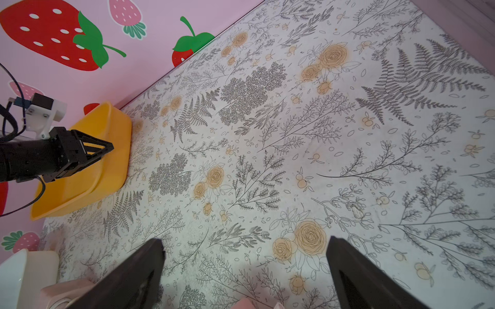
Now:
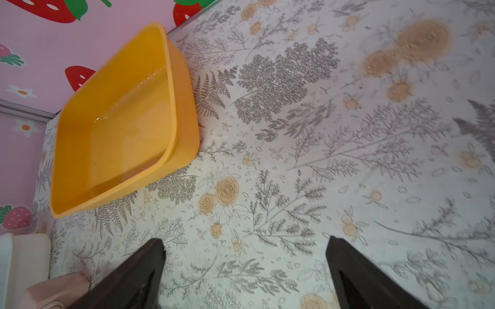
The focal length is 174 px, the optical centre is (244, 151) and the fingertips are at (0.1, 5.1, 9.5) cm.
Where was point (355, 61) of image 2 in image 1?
[296, 73]
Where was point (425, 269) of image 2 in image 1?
[350, 198]
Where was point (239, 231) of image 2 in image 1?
[225, 204]
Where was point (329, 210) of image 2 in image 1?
[287, 173]
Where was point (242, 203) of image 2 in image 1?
[226, 183]
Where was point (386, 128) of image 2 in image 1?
[318, 111]
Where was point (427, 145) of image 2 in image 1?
[342, 118]
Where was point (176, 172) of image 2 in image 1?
[175, 171]
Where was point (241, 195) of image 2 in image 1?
[226, 177]
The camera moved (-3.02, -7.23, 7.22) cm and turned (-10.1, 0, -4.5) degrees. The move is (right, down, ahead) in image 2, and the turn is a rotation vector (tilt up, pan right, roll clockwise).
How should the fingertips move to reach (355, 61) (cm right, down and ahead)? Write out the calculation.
Same point in image 1: (296, 73)
Lens distortion: small
With the camera's turn undone = (296, 73) rotated by (10.1, 0, 4.5) degrees = (309, 38)
Disparity in x = 309 − 355 = -46 px
Pixels from centre = 309 − 244 = 65 px
Depth = (focal length × move right − pixels from centre × move ahead) ÷ disparity = (174 × (-3.02) − 65 × 7.22) ÷ (-46) = (-525.48 − 469.3) ÷ (-46) = -994.78 ÷ (-46) = 21.6 cm
Right of the camera ≈ 13.9 cm
Down from the camera ≈ -10.5 cm
Offset = (right, down, depth) − fingertips = (13.9, -10.5, 21.6) − (0.1, 5.1, 9.5) = (13.8, -15.6, 12.1) cm
Is that point where the fingertips would close? no
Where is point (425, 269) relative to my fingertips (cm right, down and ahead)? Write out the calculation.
Same point in image 1: (350, 198)
Lens distortion: small
With the camera's turn undone = (350, 198) rotated by (10.1, 0, 4.5) degrees = (344, 174)
Disparity in y = 174 − 269 = -95 px
Pixels from centre = 174 − 151 = 23 px
Depth = (focal length × move down − pixels from centre × move ahead) ÷ disparity = (174 × (-7.23) − 23 × 7.22) ÷ (-95) = (-1258.02 − 166.06) ÷ (-95) = -1424.08 ÷ (-95) = 15.0 cm
Right of the camera ≈ 15.7 cm
Down from the camera ≈ 9.5 cm
Offset = (right, down, depth) − fingertips = (15.7, 9.5, 15.0) − (0.1, 5.1, 9.5) = (15.6, 4.4, 5.5) cm
Is that point where the fingertips would close? no
